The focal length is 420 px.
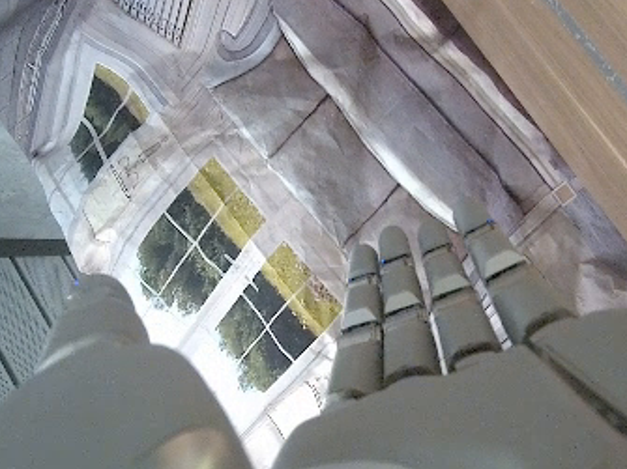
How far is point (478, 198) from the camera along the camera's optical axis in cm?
65.0

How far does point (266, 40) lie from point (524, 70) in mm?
466

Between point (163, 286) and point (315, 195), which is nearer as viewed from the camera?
point (315, 195)

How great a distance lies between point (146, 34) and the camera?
86.9 cm

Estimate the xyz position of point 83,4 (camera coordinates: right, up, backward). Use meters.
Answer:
(-0.417, 0.386, -0.884)

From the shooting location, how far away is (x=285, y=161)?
72.0 cm

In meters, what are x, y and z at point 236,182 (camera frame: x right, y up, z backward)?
(-0.124, 0.077, -0.740)

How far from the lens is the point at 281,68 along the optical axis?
78.5 centimetres

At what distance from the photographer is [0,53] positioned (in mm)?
1015

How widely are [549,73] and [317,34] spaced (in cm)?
42.3

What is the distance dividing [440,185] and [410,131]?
0.096 m

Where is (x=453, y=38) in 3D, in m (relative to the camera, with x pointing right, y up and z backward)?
(0.220, 0.274, -0.649)

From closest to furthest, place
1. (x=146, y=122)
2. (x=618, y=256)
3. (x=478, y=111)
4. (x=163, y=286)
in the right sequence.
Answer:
(x=618, y=256) → (x=478, y=111) → (x=163, y=286) → (x=146, y=122)

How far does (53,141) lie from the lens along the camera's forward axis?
0.992m

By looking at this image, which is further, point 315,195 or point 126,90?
point 126,90

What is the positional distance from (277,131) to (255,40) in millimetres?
177

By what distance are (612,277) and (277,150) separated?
549 mm

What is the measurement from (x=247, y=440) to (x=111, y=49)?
734 millimetres

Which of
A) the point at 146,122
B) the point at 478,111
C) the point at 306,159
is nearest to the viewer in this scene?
the point at 478,111

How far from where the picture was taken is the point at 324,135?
0.719 metres

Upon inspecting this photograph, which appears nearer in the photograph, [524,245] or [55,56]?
[524,245]

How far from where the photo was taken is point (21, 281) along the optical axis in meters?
1.662

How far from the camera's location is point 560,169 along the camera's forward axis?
0.575 m
